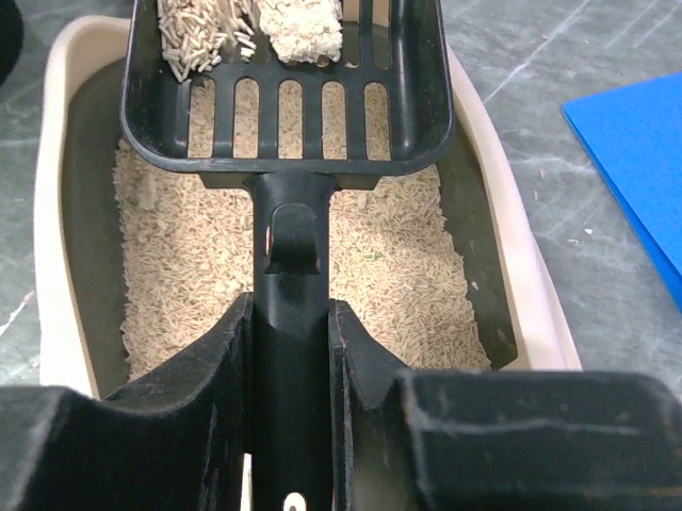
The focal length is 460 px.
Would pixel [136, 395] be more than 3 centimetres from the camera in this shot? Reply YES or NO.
YES

